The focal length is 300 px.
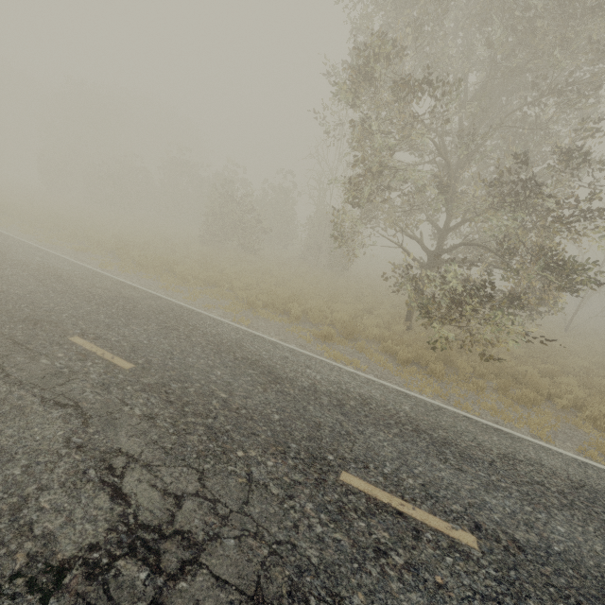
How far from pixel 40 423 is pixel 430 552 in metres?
5.09

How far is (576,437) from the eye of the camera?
24.3 feet

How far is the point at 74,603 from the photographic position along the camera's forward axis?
8.03 feet

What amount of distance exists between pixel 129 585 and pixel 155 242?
17.1 meters

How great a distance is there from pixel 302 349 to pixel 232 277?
6937 millimetres

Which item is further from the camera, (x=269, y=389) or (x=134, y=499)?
(x=269, y=389)

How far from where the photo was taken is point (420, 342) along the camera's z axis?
428 inches

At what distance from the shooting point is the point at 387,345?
32.8 ft

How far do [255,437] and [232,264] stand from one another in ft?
46.3

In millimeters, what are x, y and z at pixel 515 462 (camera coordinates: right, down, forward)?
(3881, 2917, 5508)

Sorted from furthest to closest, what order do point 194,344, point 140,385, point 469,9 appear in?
point 469,9, point 194,344, point 140,385

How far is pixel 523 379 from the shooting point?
10172 mm

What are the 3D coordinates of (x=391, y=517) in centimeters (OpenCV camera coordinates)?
(112, 269, 379)

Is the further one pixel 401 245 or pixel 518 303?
pixel 401 245

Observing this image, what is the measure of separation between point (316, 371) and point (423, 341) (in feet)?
18.8

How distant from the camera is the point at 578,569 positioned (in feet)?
12.1

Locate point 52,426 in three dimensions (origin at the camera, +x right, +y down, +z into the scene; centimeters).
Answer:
(-328, 163, 396)

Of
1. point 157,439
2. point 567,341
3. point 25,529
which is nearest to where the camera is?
point 25,529

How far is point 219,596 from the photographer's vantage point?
268 cm

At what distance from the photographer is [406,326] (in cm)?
1185

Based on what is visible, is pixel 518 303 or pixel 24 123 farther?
pixel 24 123
